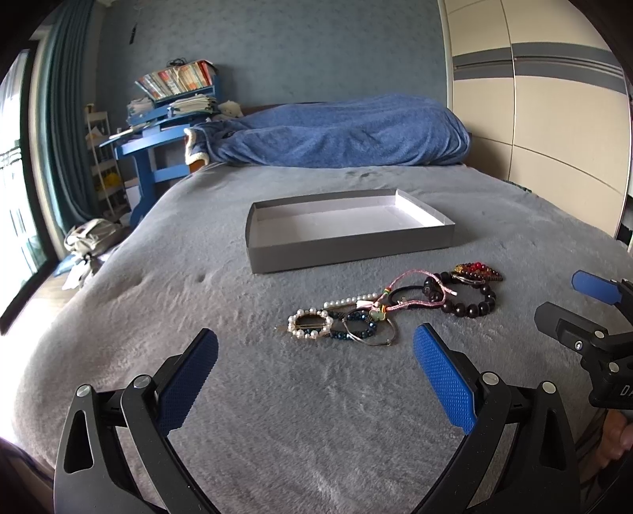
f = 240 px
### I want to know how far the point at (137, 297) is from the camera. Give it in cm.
25.0

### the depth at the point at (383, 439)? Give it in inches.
4.7

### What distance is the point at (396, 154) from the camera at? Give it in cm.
99.0

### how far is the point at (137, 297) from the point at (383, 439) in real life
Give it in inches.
12.2

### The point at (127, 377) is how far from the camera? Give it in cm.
15.3

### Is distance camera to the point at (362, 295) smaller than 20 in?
Yes.

